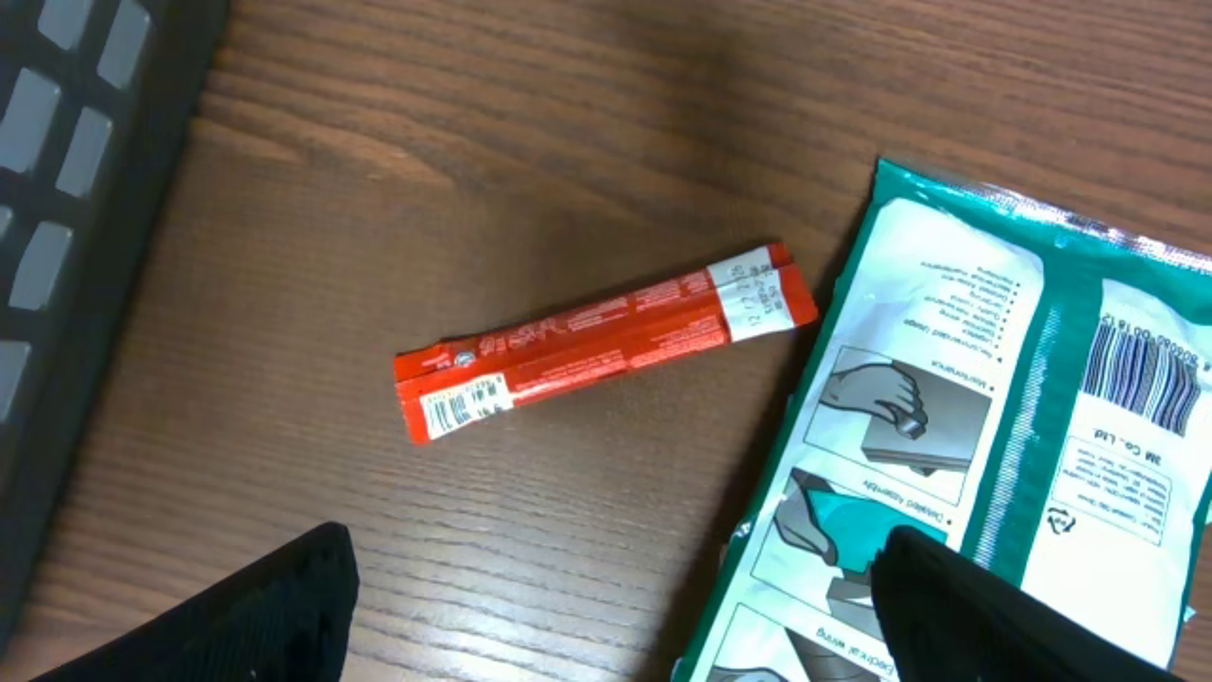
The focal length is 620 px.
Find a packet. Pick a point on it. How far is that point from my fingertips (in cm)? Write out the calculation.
Where the fingertips would meet: at (603, 559), depth ≈ 9.5 cm
Packet: at (489, 372), depth ≈ 22.5 cm
Ahead = object depth − fingertip depth = 22.5 − 9.5 = 13.0 cm
Right of the fingertips ≈ -4.3 cm
Down from the fingertips ≈ -2.2 cm
Straight-line distance = √(ahead² + right² + down²) = √(13.0² + (-4.3)² + (-2.2)²) = 13.9 cm
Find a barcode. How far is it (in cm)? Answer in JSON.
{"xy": [1142, 377], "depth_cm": 20.2}
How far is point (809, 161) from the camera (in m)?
0.245
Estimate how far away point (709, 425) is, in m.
0.234
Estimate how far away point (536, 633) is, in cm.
22.6
